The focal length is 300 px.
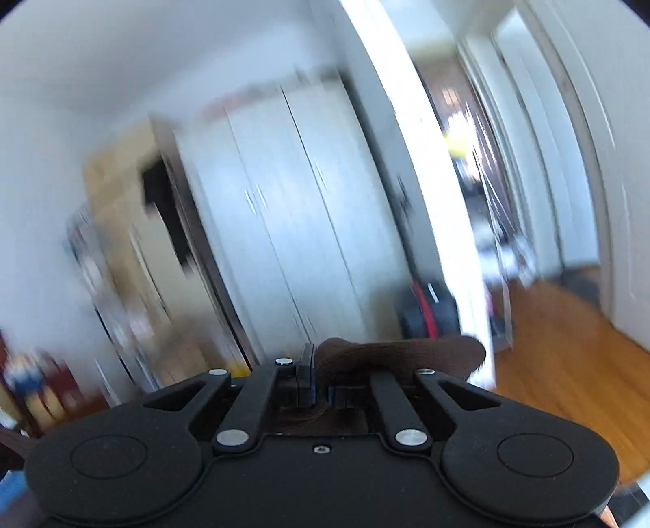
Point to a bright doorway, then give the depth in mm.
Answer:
(479, 195), 1231 mm

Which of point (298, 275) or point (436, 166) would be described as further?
point (298, 275)

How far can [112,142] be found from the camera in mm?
1581

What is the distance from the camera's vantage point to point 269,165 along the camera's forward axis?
5.135 feet

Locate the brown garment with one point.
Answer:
(406,353)

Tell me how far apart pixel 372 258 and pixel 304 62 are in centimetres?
137.6

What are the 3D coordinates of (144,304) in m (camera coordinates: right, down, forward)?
(-1.230, 0.155, 1.847)

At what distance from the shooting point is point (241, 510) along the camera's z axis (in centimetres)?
3.8

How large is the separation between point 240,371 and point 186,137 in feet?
4.737

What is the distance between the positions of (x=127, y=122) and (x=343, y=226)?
1837mm

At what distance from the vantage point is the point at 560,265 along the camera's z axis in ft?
6.220

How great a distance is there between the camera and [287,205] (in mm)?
1615

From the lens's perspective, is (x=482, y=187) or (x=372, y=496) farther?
(x=482, y=187)

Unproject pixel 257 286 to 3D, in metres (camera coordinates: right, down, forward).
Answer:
(-0.362, 0.030, 1.692)

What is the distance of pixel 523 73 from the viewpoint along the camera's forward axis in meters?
1.449

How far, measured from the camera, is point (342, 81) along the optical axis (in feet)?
4.903

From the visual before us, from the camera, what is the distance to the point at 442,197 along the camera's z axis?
1040 millimetres

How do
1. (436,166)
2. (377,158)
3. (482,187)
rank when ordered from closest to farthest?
(436,166)
(482,187)
(377,158)

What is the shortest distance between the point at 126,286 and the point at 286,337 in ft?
3.994
